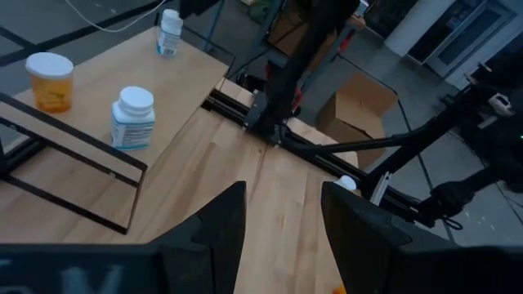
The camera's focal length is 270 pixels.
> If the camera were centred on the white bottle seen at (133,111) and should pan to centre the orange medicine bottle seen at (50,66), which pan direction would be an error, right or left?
right
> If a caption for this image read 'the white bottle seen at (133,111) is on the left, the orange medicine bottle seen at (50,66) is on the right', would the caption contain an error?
yes
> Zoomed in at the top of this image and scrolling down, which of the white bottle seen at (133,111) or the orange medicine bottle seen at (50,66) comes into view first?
the orange medicine bottle
